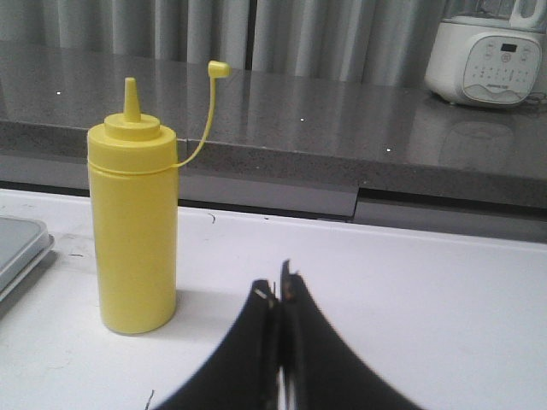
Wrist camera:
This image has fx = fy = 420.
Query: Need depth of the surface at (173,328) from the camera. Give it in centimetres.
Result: 35.8
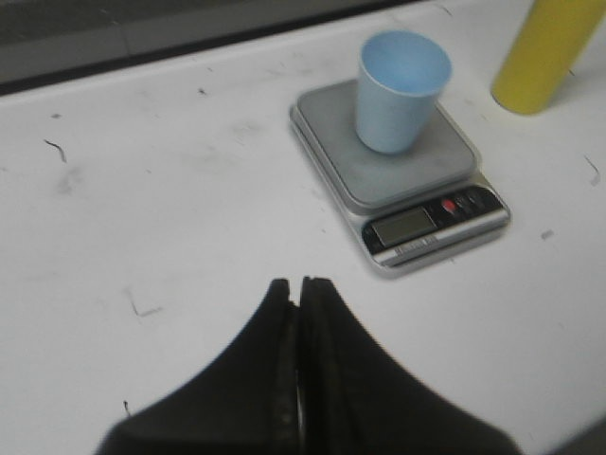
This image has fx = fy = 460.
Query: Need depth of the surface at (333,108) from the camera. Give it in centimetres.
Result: 45.5
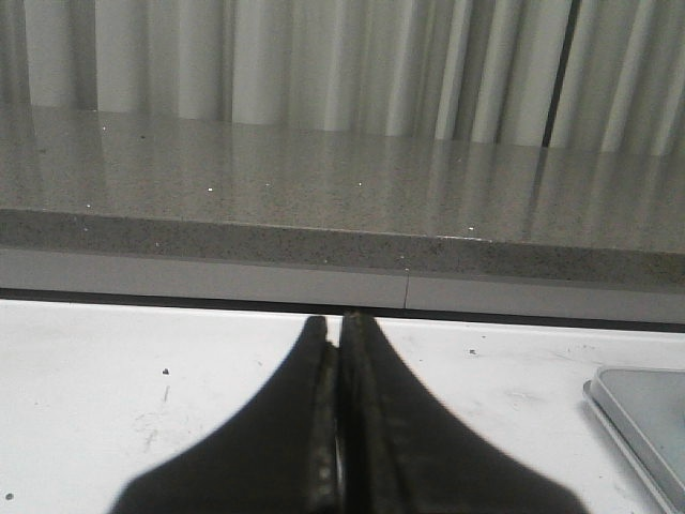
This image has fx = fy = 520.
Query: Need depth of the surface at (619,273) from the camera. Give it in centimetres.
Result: 54.6
